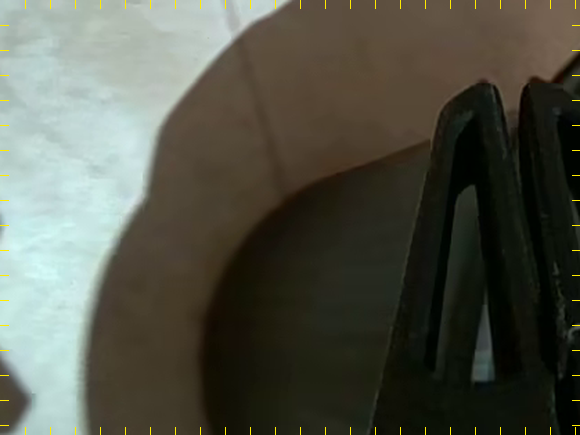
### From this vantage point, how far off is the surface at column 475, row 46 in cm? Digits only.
53

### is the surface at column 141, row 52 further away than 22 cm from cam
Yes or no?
yes

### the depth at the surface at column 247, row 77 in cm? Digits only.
47

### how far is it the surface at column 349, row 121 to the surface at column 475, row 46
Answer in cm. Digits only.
10

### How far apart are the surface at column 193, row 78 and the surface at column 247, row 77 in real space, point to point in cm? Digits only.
3

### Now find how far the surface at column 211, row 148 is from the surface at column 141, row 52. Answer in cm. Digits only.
6

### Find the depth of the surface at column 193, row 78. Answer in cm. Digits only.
46

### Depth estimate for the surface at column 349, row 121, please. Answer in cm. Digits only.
49

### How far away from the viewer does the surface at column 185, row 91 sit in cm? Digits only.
46

